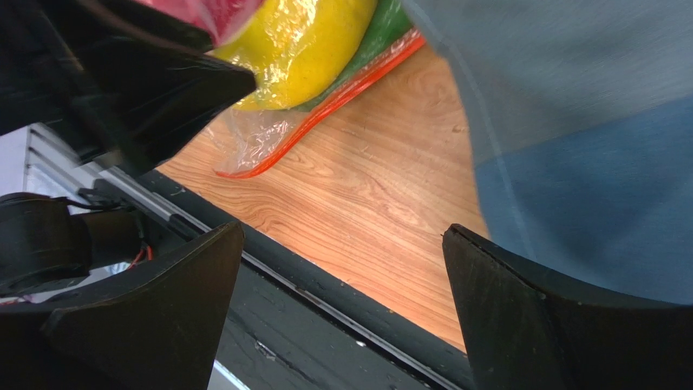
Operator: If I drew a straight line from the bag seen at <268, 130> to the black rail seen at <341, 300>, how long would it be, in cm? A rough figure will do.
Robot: 16 cm.
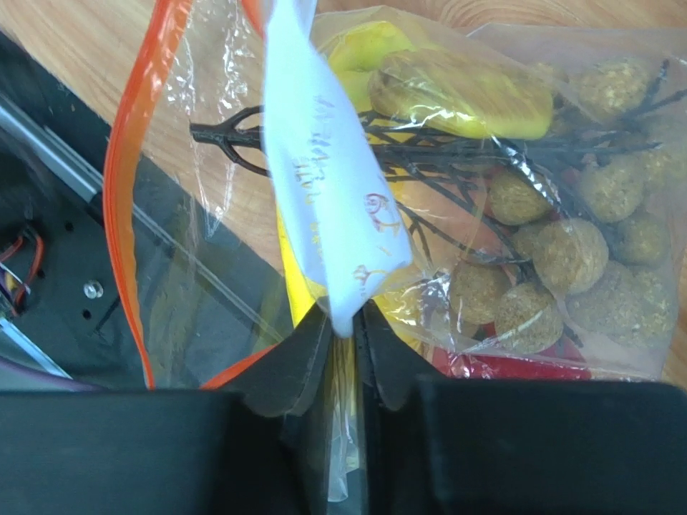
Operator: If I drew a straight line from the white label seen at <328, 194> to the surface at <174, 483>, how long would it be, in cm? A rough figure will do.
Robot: 8 cm.
